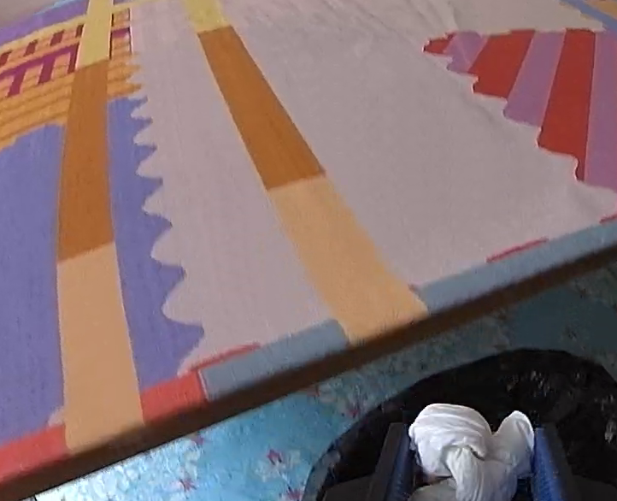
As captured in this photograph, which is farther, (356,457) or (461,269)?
(356,457)

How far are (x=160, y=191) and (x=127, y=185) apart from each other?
0.02 metres

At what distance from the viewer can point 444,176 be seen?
207 millimetres

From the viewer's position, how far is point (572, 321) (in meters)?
0.46

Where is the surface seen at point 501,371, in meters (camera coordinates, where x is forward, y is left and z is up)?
(0.251, -0.098, -0.062)

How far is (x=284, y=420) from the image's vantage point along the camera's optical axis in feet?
1.36

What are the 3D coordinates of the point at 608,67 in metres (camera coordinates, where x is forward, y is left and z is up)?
(0.291, -0.187, 0.128)

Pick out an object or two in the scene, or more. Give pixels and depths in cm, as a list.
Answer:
- white tissue wad (466, 461): 9.6 cm

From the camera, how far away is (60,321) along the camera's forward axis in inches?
6.62

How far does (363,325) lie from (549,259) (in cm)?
7.0

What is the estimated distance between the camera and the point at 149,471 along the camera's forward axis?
39.6 cm

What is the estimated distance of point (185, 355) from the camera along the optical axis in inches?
6.05

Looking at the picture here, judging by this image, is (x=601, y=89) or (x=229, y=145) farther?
(x=601, y=89)

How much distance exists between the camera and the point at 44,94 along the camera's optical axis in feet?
1.00

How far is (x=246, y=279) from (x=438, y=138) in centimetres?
11.2

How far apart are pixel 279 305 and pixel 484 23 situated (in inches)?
11.19

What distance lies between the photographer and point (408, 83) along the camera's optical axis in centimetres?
26.8

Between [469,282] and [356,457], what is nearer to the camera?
[469,282]
